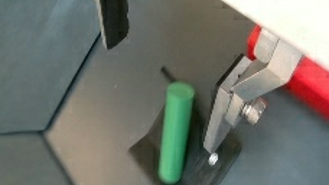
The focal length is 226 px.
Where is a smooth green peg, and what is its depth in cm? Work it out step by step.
Position in the image: (178, 135)
Endpoints: (161, 131), (187, 134)
Apparent span = √((187 − 161)² + (134 − 131)²) = 26 px
Physical span ≈ 3.3 cm
Depth = focal length × physical span / apparent span = 226 × 3.3 / 26 = 28.7 cm
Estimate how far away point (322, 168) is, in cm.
27.4
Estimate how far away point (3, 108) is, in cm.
42.2
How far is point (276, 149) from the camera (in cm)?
29.5
